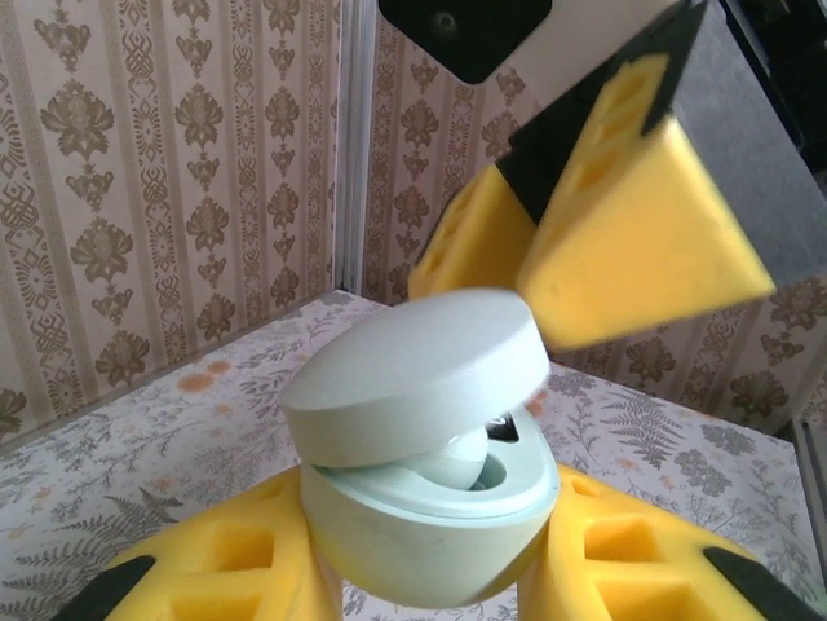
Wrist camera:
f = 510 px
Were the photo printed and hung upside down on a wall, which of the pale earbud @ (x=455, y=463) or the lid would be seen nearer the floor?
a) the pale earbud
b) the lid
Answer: b) the lid
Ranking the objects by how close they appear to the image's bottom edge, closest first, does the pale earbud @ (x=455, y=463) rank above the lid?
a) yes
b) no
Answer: a) yes
